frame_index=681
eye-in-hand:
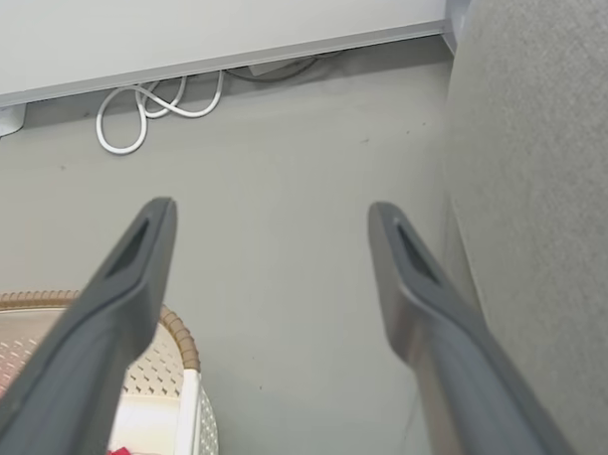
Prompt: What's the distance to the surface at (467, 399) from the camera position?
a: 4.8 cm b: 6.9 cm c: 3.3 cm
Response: b: 6.9 cm

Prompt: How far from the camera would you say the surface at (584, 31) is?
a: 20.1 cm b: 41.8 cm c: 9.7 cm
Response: a: 20.1 cm

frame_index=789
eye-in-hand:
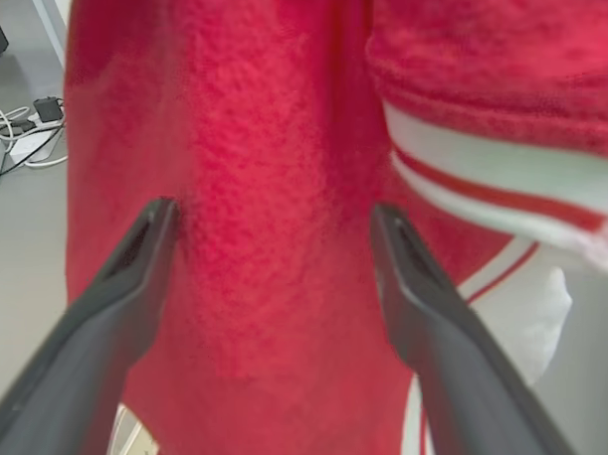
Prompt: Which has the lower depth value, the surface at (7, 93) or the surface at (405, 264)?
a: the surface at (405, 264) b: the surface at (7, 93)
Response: a: the surface at (405, 264)

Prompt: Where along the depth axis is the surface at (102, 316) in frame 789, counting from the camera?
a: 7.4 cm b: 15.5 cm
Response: a: 7.4 cm

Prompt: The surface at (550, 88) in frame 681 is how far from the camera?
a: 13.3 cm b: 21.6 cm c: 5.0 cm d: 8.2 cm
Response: b: 21.6 cm

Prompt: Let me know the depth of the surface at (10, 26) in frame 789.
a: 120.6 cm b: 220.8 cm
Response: b: 220.8 cm

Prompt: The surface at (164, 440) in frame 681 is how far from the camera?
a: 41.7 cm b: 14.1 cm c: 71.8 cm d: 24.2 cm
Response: a: 41.7 cm

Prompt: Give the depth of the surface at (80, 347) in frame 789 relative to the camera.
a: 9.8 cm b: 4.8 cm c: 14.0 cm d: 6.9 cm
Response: d: 6.9 cm

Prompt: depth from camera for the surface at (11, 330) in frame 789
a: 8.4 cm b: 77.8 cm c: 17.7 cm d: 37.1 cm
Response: b: 77.8 cm

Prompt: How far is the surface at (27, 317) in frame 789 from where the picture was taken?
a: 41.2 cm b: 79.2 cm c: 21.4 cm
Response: b: 79.2 cm

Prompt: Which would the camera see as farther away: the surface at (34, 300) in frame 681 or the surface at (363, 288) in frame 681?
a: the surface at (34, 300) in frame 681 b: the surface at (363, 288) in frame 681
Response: b: the surface at (363, 288) in frame 681

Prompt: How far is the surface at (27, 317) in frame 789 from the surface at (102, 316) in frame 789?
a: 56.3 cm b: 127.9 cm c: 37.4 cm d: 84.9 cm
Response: d: 84.9 cm

